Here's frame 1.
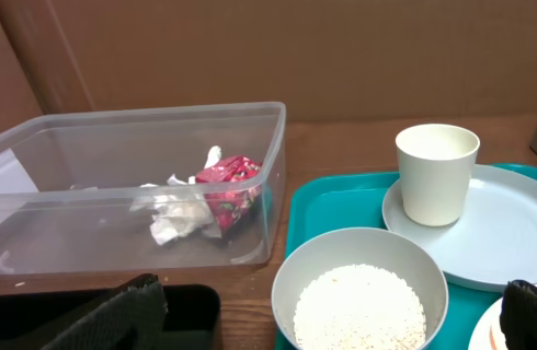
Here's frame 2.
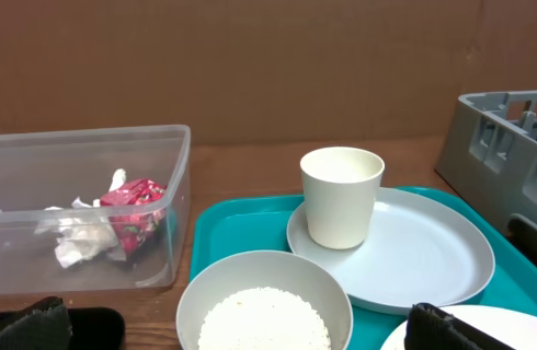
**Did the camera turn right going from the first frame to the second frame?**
yes

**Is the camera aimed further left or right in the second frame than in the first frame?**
right

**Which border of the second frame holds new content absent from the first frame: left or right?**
right

